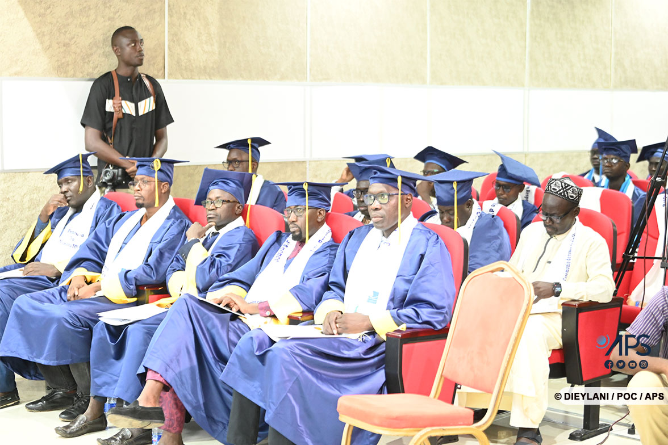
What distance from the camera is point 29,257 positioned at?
5.94 meters

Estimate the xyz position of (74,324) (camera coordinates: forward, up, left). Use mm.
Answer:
(4668, -589, 1499)

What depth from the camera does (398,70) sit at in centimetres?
923

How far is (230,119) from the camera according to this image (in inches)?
317

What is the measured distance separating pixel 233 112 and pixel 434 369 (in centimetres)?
489

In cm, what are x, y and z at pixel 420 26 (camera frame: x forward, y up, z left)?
(937, 228, -100)

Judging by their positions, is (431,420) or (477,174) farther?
(477,174)

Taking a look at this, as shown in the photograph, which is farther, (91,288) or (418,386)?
(91,288)

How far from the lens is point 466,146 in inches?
390

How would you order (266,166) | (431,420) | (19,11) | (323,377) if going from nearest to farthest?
(431,420), (323,377), (19,11), (266,166)

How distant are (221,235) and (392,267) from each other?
1337mm

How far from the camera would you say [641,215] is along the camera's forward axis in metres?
4.43

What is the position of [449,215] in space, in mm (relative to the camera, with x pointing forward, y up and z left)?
(4820, 42, -690)

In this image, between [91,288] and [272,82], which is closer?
[91,288]

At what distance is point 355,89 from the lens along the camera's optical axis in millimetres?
8898

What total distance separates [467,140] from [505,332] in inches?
279

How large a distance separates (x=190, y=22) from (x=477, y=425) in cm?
571

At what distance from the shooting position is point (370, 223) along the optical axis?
172 inches

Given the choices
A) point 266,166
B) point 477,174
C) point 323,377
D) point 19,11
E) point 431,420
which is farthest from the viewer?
point 266,166

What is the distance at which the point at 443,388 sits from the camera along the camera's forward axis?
376cm

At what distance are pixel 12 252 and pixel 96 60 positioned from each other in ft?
5.93

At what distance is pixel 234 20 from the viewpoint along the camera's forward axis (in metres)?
7.97

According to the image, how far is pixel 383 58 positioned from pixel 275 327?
227 inches
